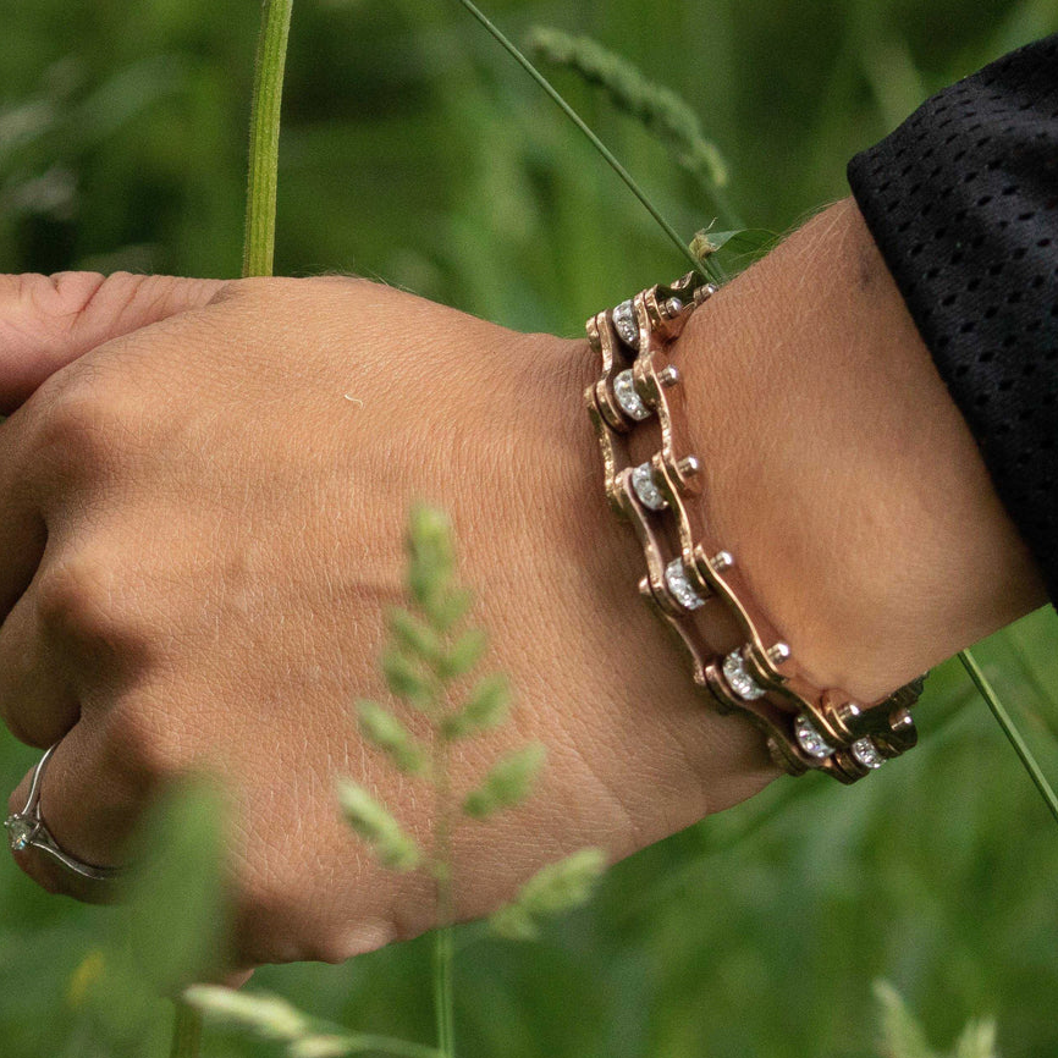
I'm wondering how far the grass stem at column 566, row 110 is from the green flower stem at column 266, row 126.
~4.2 cm

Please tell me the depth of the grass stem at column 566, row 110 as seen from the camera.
The depth is 30.8 cm.

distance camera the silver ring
Estimated at 31.5 cm.

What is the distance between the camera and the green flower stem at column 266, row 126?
That's 29.8 cm.

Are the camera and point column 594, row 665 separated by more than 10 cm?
Yep.

